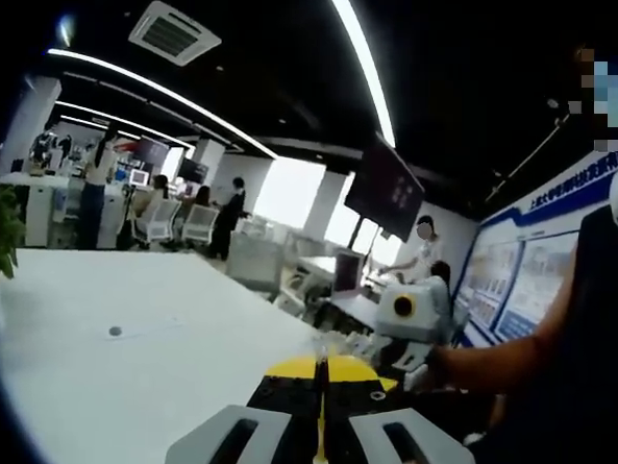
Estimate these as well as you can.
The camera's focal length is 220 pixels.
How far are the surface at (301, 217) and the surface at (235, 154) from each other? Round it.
~9 ft

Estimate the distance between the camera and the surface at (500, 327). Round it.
~4 ft

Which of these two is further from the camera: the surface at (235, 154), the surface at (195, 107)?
the surface at (235, 154)

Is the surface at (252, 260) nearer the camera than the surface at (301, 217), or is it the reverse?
the surface at (252, 260)

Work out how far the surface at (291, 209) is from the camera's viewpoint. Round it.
~17 ft

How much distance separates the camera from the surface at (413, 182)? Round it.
~3 ft

